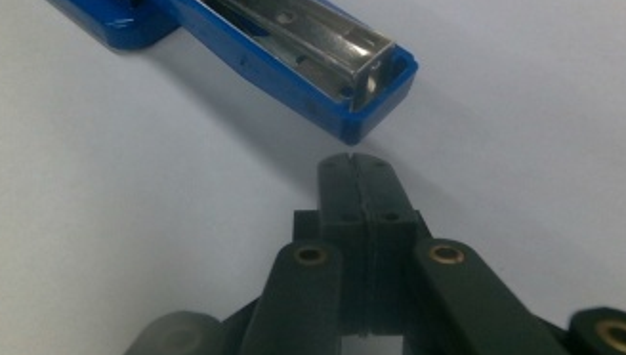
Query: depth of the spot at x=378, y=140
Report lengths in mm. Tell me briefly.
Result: Seen from the camera, the spot at x=378, y=140 lies at a depth of 125 mm.
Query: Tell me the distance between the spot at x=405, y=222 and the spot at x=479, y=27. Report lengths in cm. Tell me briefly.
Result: Measured in 3D, the distance from the spot at x=405, y=222 to the spot at x=479, y=27 is 11 cm.
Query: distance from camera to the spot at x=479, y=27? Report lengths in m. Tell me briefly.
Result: The z-distance from the camera to the spot at x=479, y=27 is 0.15 m.
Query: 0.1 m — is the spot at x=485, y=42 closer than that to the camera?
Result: No
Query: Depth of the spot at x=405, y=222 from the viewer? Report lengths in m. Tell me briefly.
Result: The distance between the lens and the spot at x=405, y=222 is 0.07 m.
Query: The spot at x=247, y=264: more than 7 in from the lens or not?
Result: No
